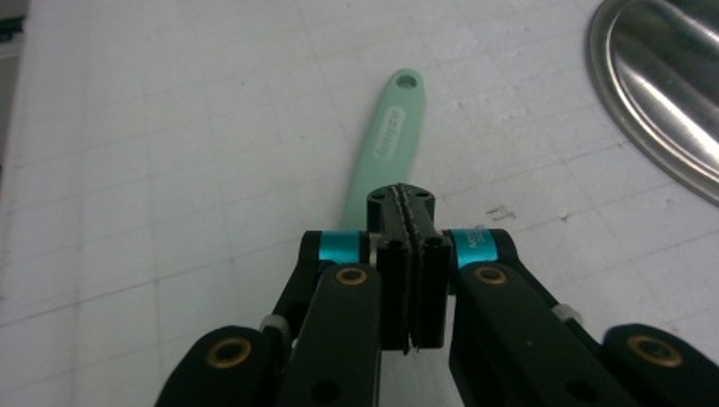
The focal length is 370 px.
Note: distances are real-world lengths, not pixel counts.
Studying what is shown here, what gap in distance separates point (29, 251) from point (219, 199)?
6.3cm

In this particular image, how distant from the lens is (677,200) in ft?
0.409

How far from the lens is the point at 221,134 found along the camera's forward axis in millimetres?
141

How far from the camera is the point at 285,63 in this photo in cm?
15.8

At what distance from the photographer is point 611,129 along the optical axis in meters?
0.139

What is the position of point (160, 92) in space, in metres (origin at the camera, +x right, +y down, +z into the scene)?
(-0.082, -0.046, 0.152)

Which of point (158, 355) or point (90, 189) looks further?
point (90, 189)

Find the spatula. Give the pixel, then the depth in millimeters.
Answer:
(384,144), 133 millimeters

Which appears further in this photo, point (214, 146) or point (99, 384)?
point (214, 146)

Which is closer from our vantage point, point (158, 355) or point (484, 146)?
point (158, 355)

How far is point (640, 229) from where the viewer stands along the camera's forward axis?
0.394 feet

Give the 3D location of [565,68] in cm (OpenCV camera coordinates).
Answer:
(8.6, -5.6, 15.3)

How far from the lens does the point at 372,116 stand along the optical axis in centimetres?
14.2

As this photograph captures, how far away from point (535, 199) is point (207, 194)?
11.3 centimetres

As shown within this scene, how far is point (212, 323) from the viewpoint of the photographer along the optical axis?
0.109 metres

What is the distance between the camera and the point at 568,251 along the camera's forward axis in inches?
4.61

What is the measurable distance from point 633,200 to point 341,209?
0.327 feet

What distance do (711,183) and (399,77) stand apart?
11.4cm
